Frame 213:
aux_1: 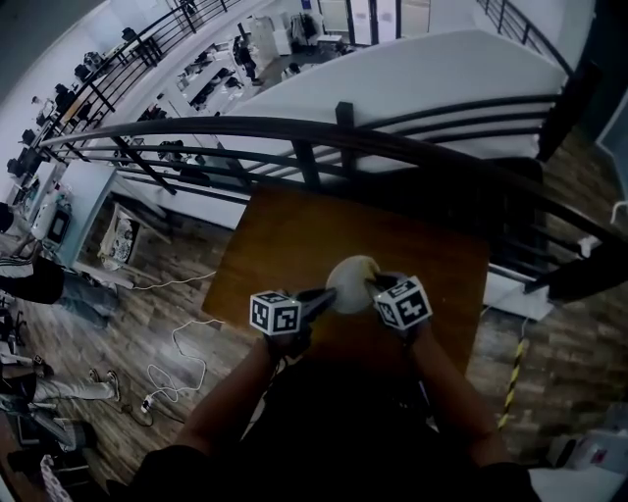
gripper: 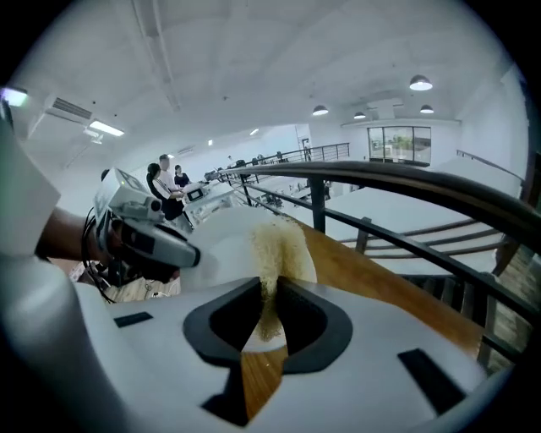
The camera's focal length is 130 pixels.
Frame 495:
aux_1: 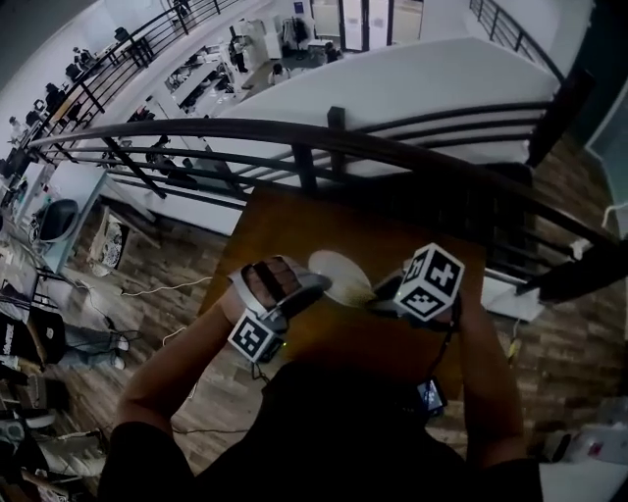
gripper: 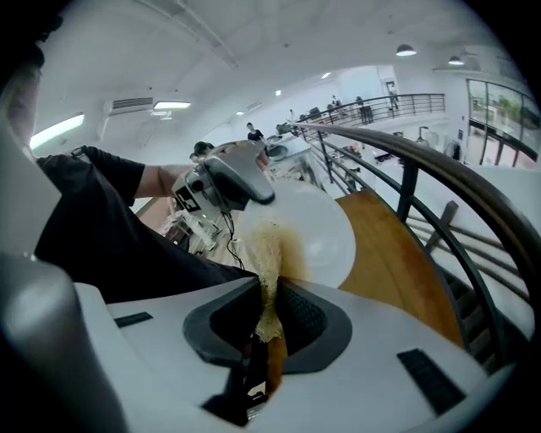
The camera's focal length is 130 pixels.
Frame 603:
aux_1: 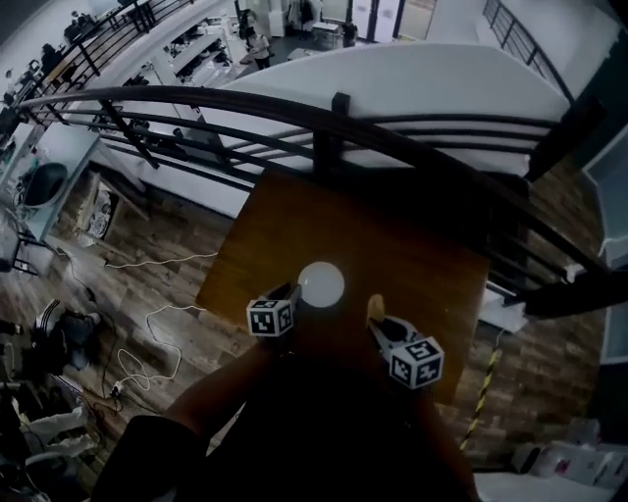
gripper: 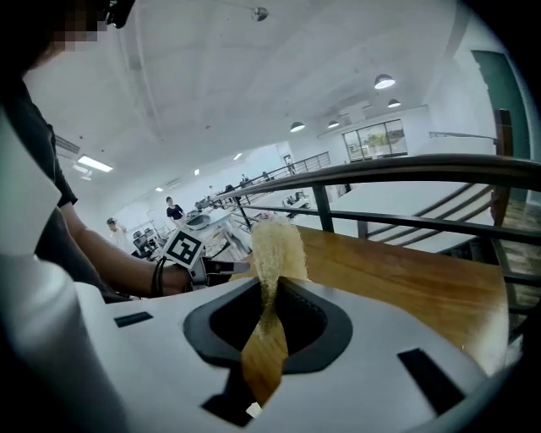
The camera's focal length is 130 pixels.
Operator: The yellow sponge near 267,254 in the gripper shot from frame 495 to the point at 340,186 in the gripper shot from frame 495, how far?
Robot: The distance from the yellow sponge near 267,254 in the gripper shot from frame 495 to the point at 340,186 in the gripper shot from frame 495 is 1.705 m.
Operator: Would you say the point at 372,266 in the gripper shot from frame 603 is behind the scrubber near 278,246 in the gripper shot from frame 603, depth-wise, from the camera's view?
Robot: Yes.
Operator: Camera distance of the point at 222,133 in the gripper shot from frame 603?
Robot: Measured from the camera, the point at 222,133 in the gripper shot from frame 603 is 3.705 m away.
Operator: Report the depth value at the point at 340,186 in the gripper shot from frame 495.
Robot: The point at 340,186 in the gripper shot from frame 495 sits 1.481 m from the camera.
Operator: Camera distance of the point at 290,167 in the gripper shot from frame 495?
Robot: By my estimate, the point at 290,167 in the gripper shot from frame 495 is 1.715 m from the camera.
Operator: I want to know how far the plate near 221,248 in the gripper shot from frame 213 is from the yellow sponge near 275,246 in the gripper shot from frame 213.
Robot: Measured in 3D, the distance from the plate near 221,248 in the gripper shot from frame 213 to the yellow sponge near 275,246 in the gripper shot from frame 213 is 0.060 m.
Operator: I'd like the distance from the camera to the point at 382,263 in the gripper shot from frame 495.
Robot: From where the picture was taken, the point at 382,263 in the gripper shot from frame 495 is about 0.338 m away.
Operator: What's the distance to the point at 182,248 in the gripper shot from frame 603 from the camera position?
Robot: The depth of the point at 182,248 in the gripper shot from frame 603 is 0.217 m.
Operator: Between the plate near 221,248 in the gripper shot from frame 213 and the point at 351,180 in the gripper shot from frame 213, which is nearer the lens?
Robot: Of the two, the point at 351,180 in the gripper shot from frame 213 and the plate near 221,248 in the gripper shot from frame 213, the one nearest the camera is the plate near 221,248 in the gripper shot from frame 213.
